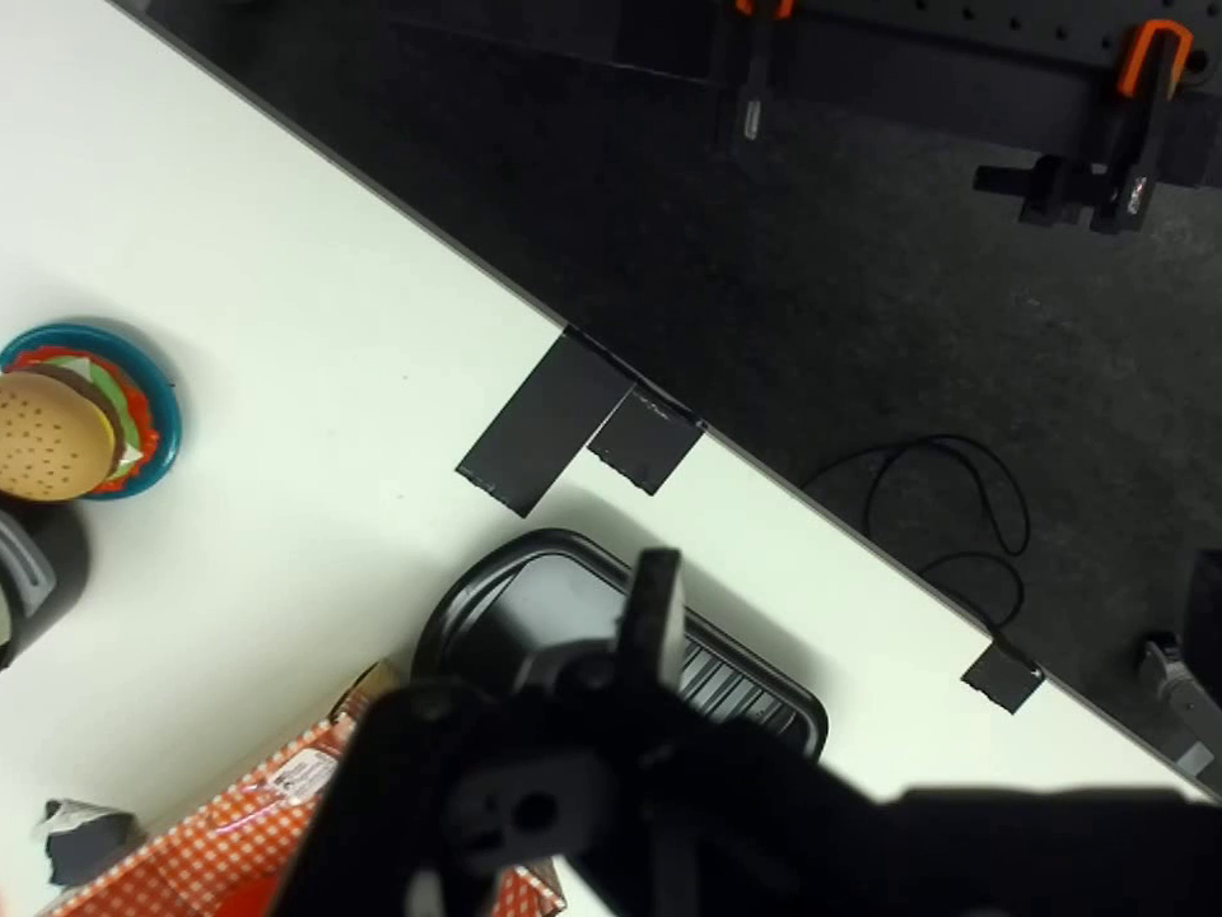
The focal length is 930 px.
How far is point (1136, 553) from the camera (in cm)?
155.2
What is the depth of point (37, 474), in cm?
46.2
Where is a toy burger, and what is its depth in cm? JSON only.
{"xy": [69, 422], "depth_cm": 45.9}
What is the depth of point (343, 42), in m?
1.216
